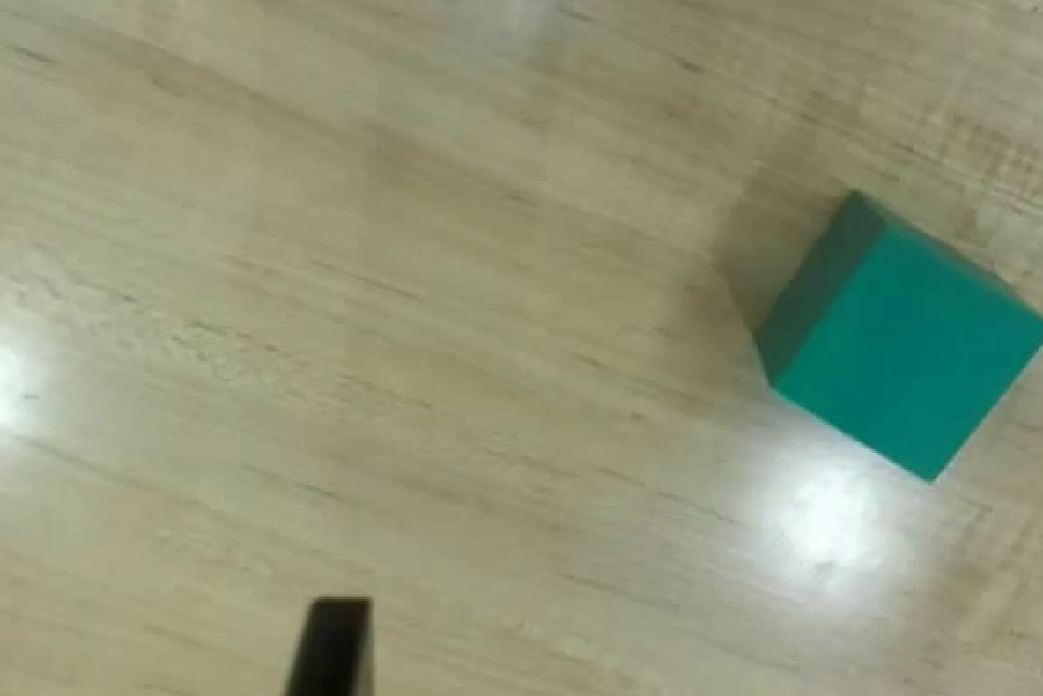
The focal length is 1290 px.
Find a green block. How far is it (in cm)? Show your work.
Pixel: (909, 346)
Endpoints: (837, 429), (954, 253)
Size in the image = sqrt((954 - 837)^2 + (429 - 253)^2) = 211 px
Real size ≈ 4.5 cm
Distance = focal length * real size / size in the image = 1290 * 4.5 / 211 = 27.5 cm
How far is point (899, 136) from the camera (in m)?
0.308
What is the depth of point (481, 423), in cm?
34.5
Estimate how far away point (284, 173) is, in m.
0.320
